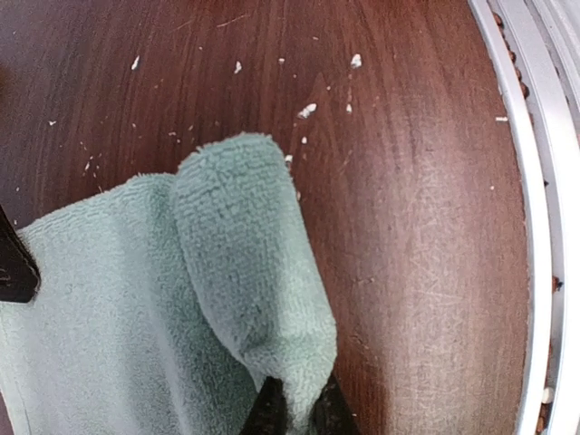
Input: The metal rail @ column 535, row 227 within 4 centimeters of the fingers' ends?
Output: no
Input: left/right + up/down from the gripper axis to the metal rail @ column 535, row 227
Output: right: 9.7 centimeters, up: 4.5 centimeters
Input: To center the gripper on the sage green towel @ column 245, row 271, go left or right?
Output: left
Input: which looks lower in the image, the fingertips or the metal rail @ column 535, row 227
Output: the fingertips
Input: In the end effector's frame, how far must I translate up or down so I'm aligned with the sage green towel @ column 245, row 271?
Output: up: 3.9 centimeters
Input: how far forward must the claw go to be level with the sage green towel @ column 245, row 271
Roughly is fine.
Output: 1 centimeter
